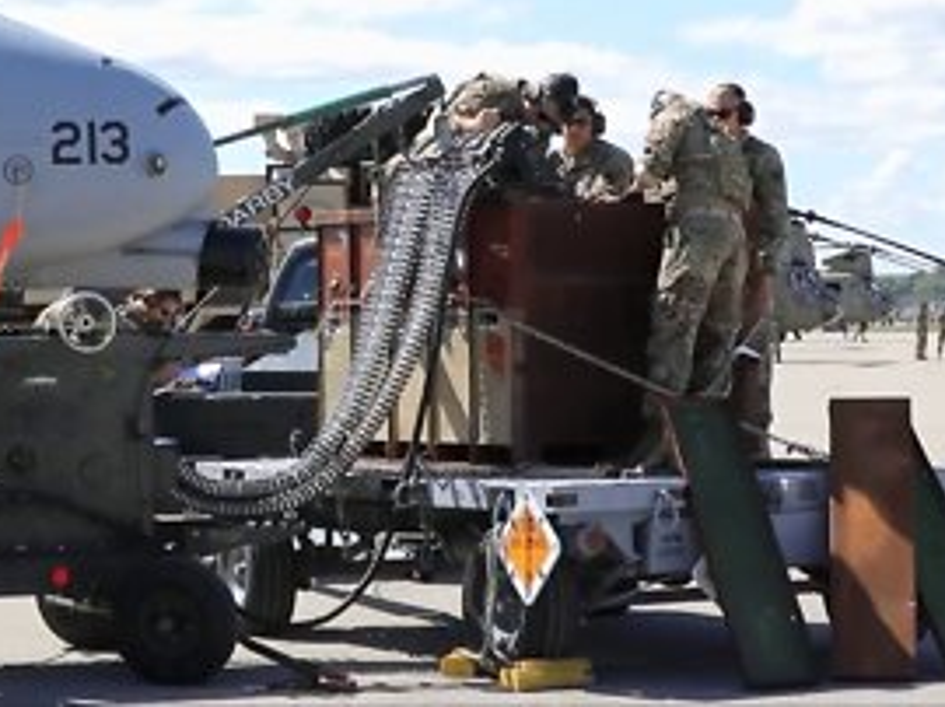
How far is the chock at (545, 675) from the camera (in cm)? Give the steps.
Endpoints: (496, 677), (593, 673)
Actual span ~ 36.4 cm
Span in the image = sqrt((593 - 496)**2 + (677 - 673)**2) = 97 px
Focal length ~ 2610 px
Depth = focal length * actual span / span in the image = 2610 * 36.4 / 97 = 979.4 cm
